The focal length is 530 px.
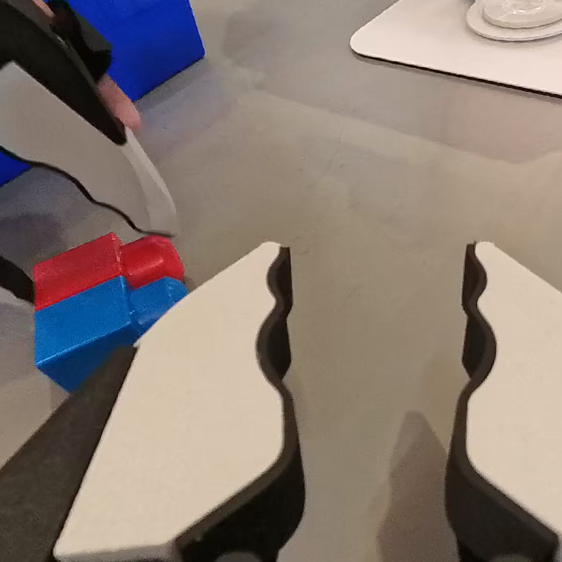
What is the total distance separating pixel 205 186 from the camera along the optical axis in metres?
0.327

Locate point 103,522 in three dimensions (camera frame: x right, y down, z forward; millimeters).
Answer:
(-20, 29, 69)

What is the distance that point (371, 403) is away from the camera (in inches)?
7.66

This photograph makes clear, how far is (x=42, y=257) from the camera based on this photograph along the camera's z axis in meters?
0.325

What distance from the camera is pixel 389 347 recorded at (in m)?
0.209

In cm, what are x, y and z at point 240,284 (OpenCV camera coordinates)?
(-0.6, 0.1, 11.2)

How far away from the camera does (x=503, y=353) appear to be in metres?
0.085

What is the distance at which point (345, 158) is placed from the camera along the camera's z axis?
0.305 metres

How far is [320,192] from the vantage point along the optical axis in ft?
0.953

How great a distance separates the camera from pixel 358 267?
0.243 meters

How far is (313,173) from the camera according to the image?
305mm
